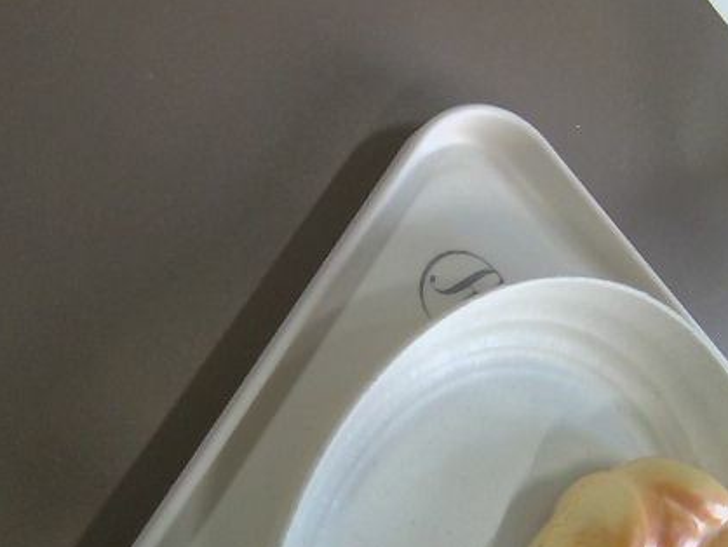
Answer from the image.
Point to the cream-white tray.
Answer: [296, 406]
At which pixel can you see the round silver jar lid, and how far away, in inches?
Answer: I can't spot any round silver jar lid.
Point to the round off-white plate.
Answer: [436, 546]
